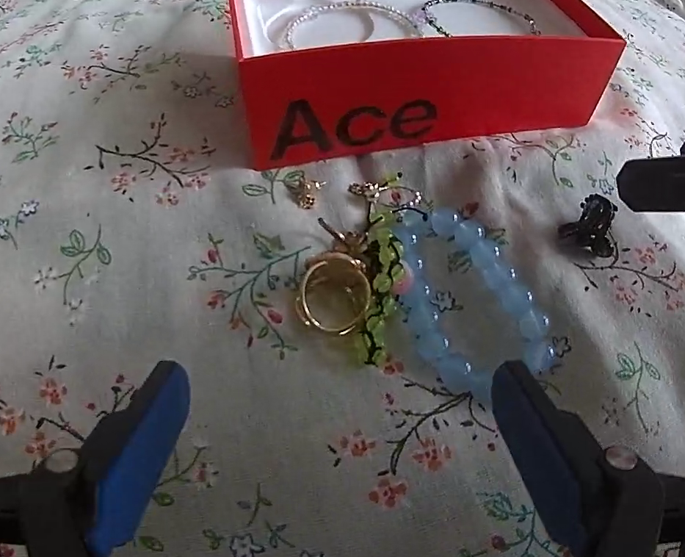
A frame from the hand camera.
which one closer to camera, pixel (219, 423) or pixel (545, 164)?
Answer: Pixel (219, 423)
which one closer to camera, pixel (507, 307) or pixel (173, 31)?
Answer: Pixel (507, 307)
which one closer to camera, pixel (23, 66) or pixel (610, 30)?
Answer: Pixel (610, 30)
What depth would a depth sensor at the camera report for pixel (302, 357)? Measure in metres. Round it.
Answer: 0.15 metres
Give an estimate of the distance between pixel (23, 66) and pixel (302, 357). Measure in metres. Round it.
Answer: 0.26 metres
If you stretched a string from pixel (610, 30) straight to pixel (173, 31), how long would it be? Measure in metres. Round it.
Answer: 0.24 metres
